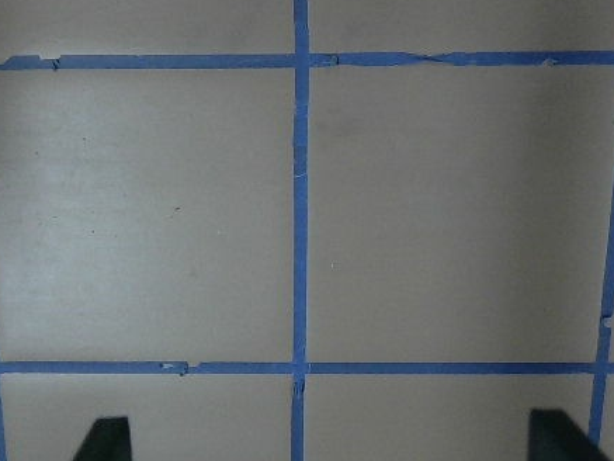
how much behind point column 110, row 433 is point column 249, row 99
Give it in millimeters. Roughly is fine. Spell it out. Three hundred thirty-six millimetres.
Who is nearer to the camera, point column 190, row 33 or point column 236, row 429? Point column 190, row 33.
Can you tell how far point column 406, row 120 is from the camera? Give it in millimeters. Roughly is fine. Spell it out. Four hundred eighty-one millimetres.
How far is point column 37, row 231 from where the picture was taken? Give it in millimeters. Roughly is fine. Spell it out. Four hundred ninety-four millimetres.
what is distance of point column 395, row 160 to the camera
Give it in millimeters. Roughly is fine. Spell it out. Four hundred eighty-eight millimetres.
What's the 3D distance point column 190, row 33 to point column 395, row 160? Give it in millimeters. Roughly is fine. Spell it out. One hundred seventy-seven millimetres.
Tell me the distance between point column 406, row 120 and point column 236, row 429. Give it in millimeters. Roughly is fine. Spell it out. Two hundred eighty-two millimetres.
